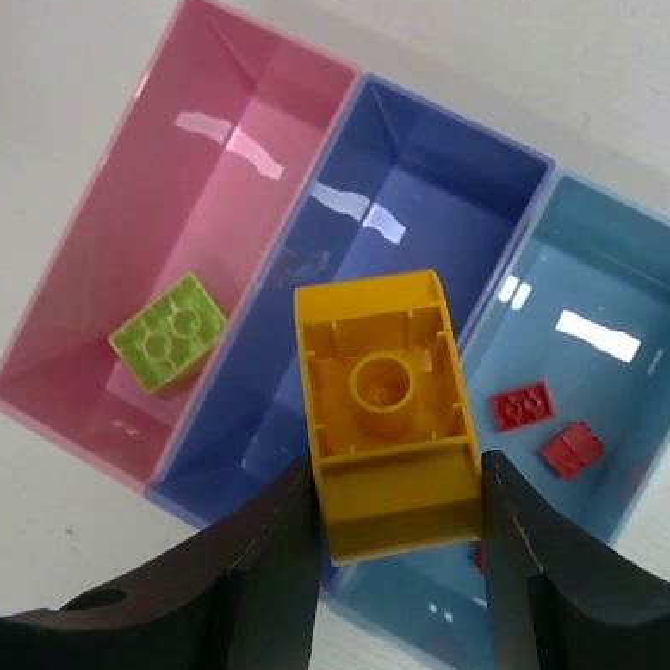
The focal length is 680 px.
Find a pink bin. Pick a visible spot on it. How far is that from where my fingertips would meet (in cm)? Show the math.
Where the fingertips would meet: at (404, 466), depth: about 14.9 cm
Pink bin: at (216, 145), depth: about 30.0 cm
Ahead = object depth - fingertip depth = 30.0 - 14.9 = 15.1 cm
Right of the fingertips: about -8.9 cm
Down from the fingertips: about -12.3 cm
Distance = sqrt(ahead^2 + right^2 + down^2) = sqrt(15.1^2 + (-8.9)^2 + (-12.3)^2) = 21.4 cm
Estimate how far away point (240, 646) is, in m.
0.08
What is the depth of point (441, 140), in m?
0.25
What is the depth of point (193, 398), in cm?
23.6
